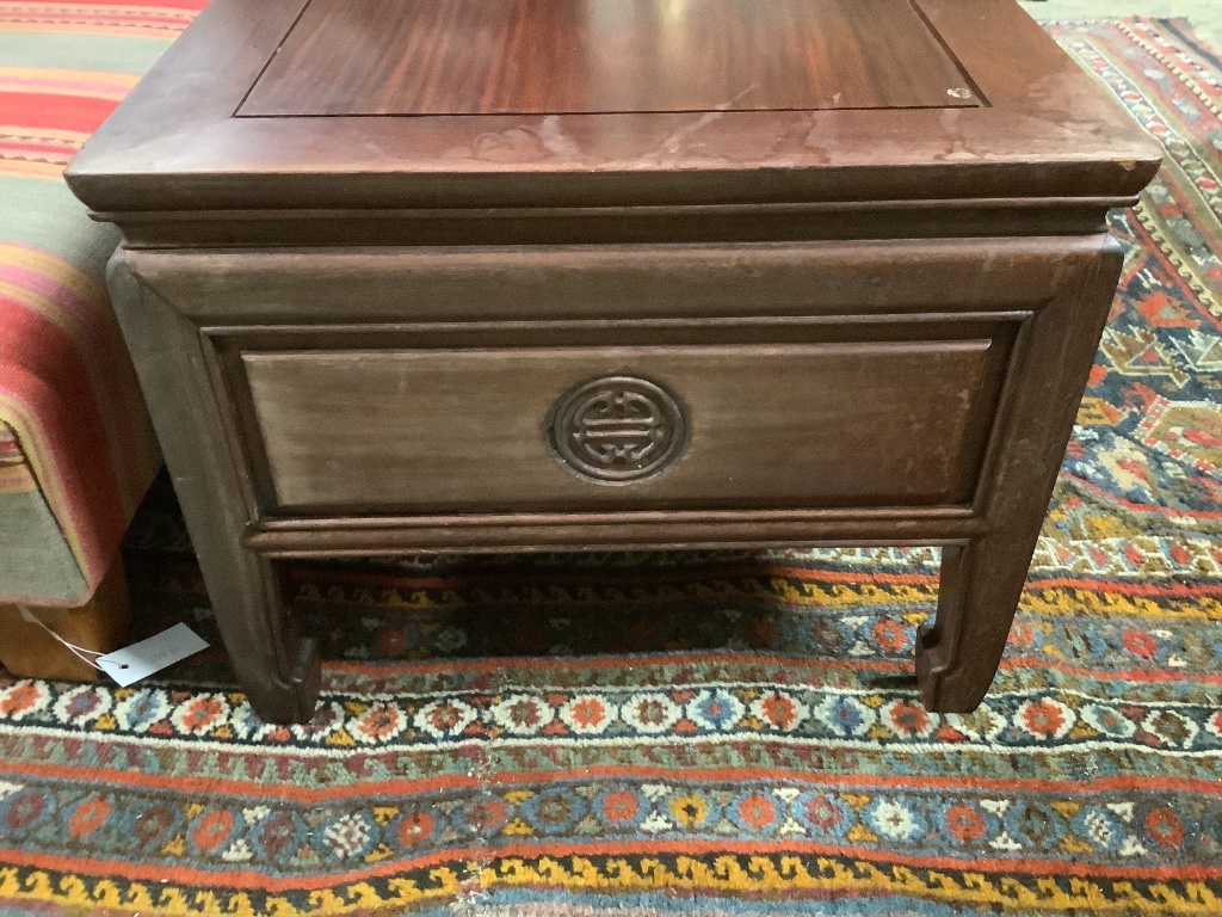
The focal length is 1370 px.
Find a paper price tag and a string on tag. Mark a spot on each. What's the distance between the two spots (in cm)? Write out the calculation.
Paper price tag: at (150, 654), depth ~ 94.0 cm
String on tag: at (57, 638), depth ~ 90.3 cm
Difference in the image plane ~ 5.1 cm
Depth difference = 94.0 - 90.3 = 3.7 cm
Distance = sqrt(difference in the image plane**2 + depth difference**2) = sqrt(5.1**2 + 3.7**2) = 6.3 cm
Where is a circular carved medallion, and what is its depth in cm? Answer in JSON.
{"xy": [617, 429], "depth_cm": 75.2}
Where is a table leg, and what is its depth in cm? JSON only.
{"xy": [1016, 491], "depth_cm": 77.7}
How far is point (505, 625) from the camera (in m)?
0.974
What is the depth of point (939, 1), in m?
0.811
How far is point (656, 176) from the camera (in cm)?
66.0
